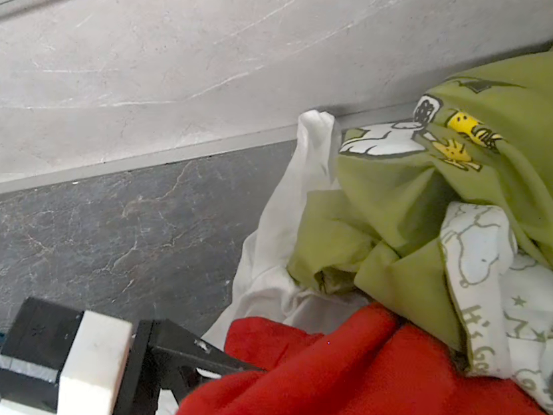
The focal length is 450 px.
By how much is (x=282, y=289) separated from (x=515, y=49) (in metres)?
0.339

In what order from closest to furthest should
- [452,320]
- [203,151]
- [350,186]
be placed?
[452,320]
[350,186]
[203,151]

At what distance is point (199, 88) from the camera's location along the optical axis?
0.517m

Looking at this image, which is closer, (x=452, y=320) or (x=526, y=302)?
(x=452, y=320)

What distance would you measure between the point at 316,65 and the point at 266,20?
79mm

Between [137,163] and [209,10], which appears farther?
[137,163]

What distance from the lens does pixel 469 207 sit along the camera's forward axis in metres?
0.295

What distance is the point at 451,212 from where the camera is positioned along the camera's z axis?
0.299 meters

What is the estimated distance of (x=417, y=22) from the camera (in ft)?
1.591

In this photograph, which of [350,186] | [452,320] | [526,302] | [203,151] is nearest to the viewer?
[452,320]

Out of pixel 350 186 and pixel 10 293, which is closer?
pixel 350 186

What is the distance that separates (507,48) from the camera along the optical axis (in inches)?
20.61

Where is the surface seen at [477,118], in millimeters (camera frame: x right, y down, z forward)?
(129, -55, 340)

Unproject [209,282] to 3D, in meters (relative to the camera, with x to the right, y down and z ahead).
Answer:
(-0.073, 0.074, 0.464)

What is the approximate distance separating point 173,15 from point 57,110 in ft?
0.650

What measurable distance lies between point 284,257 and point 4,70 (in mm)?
373

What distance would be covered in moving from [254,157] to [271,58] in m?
0.107

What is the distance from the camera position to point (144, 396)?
181mm

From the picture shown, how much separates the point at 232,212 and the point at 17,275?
0.280 m

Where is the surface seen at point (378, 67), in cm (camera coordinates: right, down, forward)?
(10.2, -14.1, 52.2)

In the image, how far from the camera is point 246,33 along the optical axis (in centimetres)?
46.7

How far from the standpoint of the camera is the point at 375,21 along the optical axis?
477 mm

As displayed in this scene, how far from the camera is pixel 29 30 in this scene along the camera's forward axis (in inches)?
16.95
